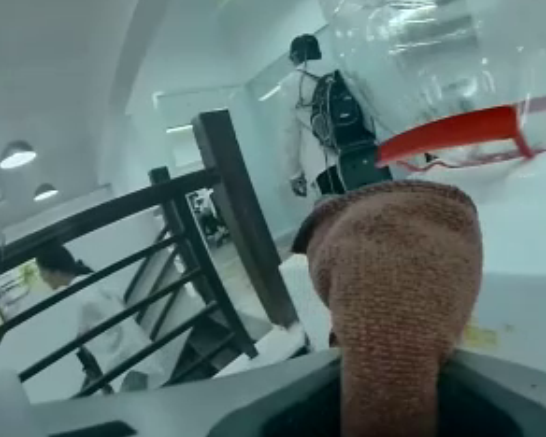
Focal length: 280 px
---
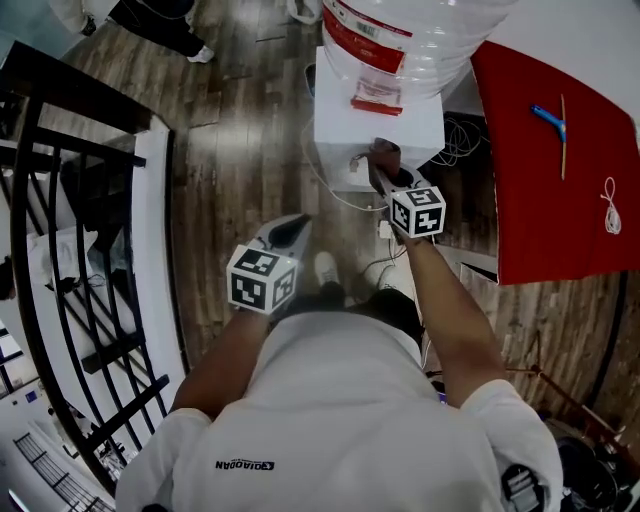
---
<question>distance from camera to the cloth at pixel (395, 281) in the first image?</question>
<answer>68 mm</answer>
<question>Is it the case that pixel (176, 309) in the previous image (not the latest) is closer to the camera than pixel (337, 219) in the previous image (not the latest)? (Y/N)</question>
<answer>N</answer>
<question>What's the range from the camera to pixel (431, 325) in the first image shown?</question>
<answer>62 mm</answer>
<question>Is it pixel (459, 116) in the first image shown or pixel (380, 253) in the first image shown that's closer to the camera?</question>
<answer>pixel (380, 253) in the first image shown</answer>
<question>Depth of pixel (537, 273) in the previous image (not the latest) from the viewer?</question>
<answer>69 mm</answer>
